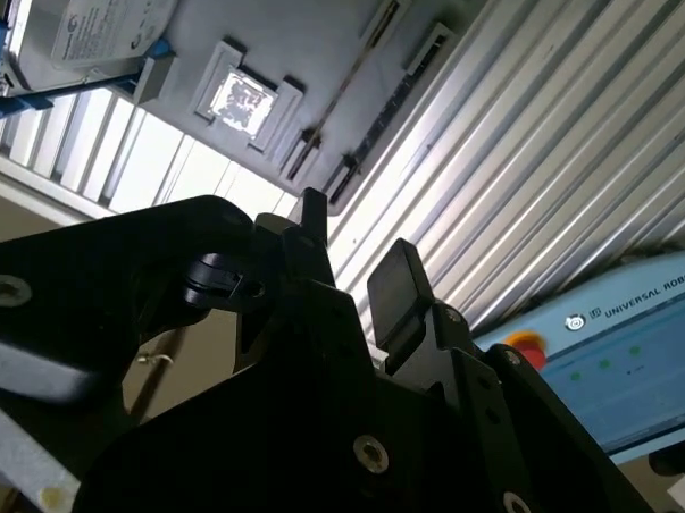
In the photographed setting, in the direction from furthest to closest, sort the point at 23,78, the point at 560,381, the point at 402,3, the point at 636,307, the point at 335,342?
the point at 560,381, the point at 636,307, the point at 402,3, the point at 23,78, the point at 335,342

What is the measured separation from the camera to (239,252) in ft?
0.340

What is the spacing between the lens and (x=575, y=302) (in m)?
0.375

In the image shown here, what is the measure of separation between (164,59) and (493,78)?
227mm

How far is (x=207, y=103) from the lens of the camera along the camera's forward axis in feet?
1.024

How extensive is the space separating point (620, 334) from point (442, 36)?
0.975ft

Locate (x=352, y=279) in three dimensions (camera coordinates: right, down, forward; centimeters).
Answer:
(0.9, 2.1, 40.1)

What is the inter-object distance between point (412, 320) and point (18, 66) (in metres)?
0.187

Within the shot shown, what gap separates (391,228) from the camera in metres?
0.377

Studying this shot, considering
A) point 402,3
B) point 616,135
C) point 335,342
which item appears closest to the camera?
point 335,342

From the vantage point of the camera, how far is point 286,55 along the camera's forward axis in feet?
0.998

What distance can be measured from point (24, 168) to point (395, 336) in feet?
1.186

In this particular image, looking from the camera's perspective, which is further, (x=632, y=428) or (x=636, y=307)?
(x=632, y=428)

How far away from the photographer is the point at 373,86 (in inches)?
12.36

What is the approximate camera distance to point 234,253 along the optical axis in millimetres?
103

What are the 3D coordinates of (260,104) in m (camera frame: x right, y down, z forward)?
(-0.057, -0.106, 0.310)

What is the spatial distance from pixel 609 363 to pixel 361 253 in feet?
0.817

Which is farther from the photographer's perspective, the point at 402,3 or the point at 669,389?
the point at 669,389

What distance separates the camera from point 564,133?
1.108 feet

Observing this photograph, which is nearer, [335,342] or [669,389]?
[335,342]

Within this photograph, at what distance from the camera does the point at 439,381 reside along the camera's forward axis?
9.6cm

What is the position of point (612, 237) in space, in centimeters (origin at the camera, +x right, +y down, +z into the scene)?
(23.0, -1.6, 38.1)

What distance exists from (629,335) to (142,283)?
0.428 m
